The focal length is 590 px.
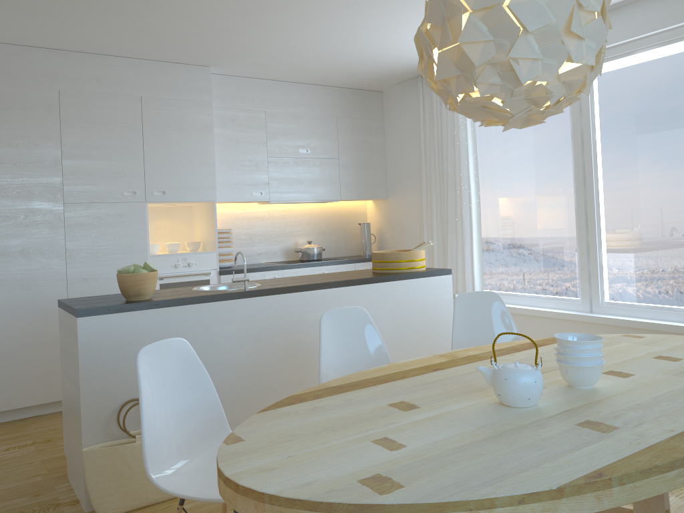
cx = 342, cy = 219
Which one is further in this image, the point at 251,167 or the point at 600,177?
the point at 251,167

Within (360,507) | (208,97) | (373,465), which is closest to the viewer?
(360,507)

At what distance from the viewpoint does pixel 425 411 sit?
173cm

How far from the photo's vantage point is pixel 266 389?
10.8ft

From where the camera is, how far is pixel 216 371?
123 inches

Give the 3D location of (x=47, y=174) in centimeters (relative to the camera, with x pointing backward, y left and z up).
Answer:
(-435, 217, 33)

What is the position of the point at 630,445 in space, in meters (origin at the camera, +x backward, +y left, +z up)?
(-1.40, -0.69, -0.54)

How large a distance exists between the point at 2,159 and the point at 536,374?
397cm

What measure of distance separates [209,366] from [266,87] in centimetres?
320

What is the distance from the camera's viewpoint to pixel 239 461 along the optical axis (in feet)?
4.67

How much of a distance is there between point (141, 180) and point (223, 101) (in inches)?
43.7

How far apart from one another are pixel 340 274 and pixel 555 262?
1.84m

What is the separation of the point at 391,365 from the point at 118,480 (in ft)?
4.67

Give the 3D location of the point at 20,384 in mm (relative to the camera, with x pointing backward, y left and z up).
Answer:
(-4206, 2288, -1175)

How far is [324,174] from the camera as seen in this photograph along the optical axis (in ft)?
19.4

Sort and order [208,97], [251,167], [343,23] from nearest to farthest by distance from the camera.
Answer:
[343,23] → [208,97] → [251,167]

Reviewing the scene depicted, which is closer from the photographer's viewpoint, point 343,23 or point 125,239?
point 343,23

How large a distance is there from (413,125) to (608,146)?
2.08 m

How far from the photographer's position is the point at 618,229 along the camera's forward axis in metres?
4.25

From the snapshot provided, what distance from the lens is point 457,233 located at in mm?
5320

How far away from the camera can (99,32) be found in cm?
410

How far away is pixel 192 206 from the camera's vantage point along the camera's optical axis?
5.52 meters
